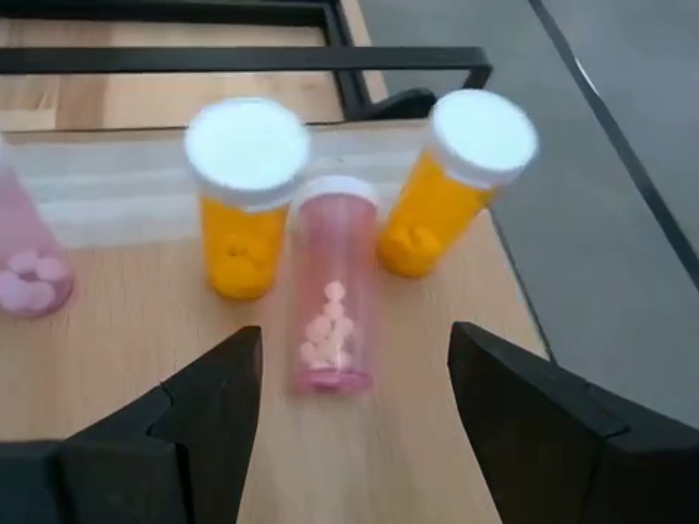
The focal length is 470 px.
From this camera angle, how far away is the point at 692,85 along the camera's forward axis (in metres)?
2.019

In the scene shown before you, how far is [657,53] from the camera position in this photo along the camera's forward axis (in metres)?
2.086

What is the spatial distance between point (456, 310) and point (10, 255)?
0.413 feet

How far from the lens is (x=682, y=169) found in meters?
1.745

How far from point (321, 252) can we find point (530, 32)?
2162 millimetres

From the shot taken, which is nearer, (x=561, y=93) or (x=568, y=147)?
(x=568, y=147)

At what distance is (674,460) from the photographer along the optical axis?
5.0cm

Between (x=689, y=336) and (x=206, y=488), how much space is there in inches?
65.63

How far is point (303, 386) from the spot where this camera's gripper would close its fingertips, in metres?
0.030

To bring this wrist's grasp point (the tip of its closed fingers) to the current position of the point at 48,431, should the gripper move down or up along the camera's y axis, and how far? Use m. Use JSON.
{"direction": "down", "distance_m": 0.024}

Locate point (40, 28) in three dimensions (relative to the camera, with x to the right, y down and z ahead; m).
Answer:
(-0.260, -0.196, 0.373)

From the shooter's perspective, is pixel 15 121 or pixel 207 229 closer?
pixel 207 229

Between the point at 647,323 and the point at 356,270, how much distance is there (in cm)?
151.4

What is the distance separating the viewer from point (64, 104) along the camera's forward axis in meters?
0.341

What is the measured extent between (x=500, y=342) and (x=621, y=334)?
4.794 ft

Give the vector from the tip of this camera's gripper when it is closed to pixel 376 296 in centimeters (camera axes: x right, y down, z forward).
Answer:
(0.7, -0.8, 4.1)

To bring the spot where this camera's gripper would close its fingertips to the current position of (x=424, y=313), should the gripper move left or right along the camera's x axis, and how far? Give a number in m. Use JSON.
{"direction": "right", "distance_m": 0.022}

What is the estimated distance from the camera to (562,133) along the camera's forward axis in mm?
1715

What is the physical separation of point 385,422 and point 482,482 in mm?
30

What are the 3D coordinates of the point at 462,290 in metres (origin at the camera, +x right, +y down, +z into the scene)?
(0.036, 0.009, 0.157)

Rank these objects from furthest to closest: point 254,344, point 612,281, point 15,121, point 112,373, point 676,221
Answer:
point 676,221 → point 612,281 → point 15,121 → point 112,373 → point 254,344

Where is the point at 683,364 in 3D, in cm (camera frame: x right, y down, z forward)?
(90.7, 28.1, 134.9)

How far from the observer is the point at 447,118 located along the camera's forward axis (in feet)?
0.382

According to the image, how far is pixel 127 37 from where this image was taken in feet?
1.278

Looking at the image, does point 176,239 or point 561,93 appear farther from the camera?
point 561,93

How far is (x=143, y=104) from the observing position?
1.173 ft

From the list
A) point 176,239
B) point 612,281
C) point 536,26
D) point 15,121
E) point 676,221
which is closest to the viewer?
point 176,239
